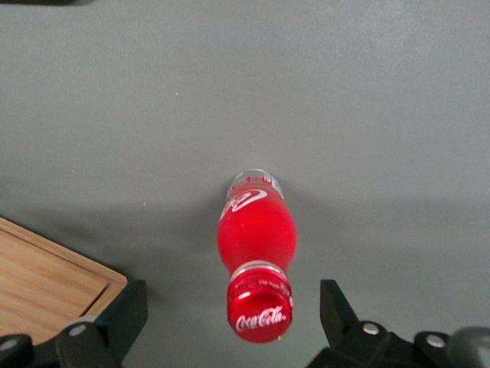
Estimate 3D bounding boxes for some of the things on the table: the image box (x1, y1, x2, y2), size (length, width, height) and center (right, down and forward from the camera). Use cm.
- red Coca-Cola bottle: [217, 169, 296, 343], [4.3, 3.5, 18.7], [0.7, 2.1, 20.2] cm

